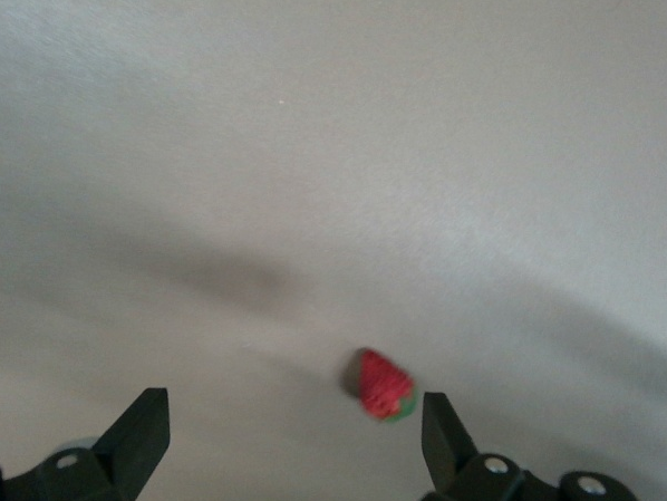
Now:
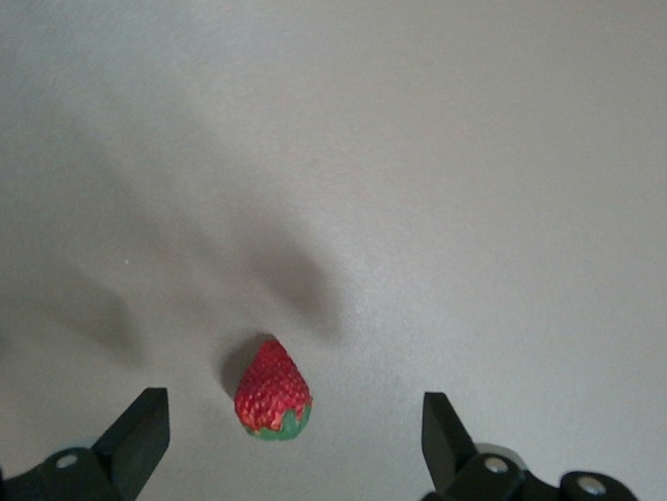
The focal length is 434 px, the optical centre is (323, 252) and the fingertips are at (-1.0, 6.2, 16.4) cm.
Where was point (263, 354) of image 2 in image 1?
[366, 364]
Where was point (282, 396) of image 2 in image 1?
[392, 389]
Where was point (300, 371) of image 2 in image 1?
[395, 366]
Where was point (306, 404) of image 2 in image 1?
[410, 386]
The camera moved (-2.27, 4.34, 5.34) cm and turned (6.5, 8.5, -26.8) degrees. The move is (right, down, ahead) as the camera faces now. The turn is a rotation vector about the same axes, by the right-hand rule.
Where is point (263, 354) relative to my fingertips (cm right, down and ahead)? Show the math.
Match in image 1: (366, 364)
Lens distortion: small
Without the rotation = (366, 364) rotated by (-6.5, -8.5, 26.8) degrees = (235, 410)
Shift in y = 410 - 354 = 56 px
Pixels from centre = 410 - 252 = 158 px
Depth = (focal length * move down - pixels from centre * move ahead) / shift = (434 * 4.34 - 158 * 5.34) / 56 = (1883.56 - 843.72) / 56 = 1039.84 / 56 = 18.6 cm
Right of the camera = (x - centre x) * depth / focal length = (263 - 323) * 18.6 / 434 = -2.6 cm
Down from the camera = (y - centre y) * depth / focal length = (354 - 252) * 18.6 / 434 = 4.4 cm
From the fingertips = (right, down, depth) - fingertips = (-2.6, 4.4, 18.6) - (-1.0, 6.2, 16.4) = (-1.6, -1.8, 2.2) cm
Between the fingers? no
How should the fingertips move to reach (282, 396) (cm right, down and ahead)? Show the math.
Match in image 1: (392, 389)
Lens distortion: small
Without the rotation = (392, 389) rotated by (-6.5, -8.5, 26.8) degrees = (247, 446)
Shift in y = 446 - 396 = 50 px
Pixels from centre = 446 - 252 = 194 px
Depth = (focal length * move down - pixels from centre * move ahead) / shift = (434 * 4.34 - 194 * 5.34) / 50 = (1883.56 - 1035.96) / 50 = 847.6 / 50 = 17.0 cm
Right of the camera = (x - centre x) * depth / focal length = (282 - 323) * 17.0 / 434 = -1.6 cm
Down from the camera = (y - centre y) * depth / focal length = (396 - 252) * 17.0 / 434 = 5.6 cm
From the fingertips = (right, down, depth) - fingertips = (-1.6, 5.6, 17.0) - (-1.0, 6.2, 16.4) = (-0.6, -0.6, 0.6) cm
Between the fingers? yes
